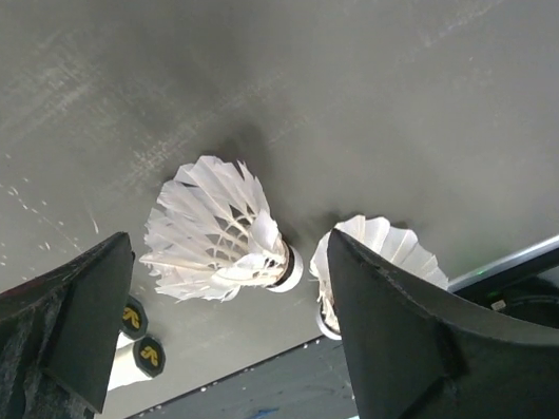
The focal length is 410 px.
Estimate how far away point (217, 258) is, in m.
0.198
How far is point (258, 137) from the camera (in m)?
0.190
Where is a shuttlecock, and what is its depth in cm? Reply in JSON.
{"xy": [214, 242], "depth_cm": 20.3}
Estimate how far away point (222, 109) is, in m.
0.181
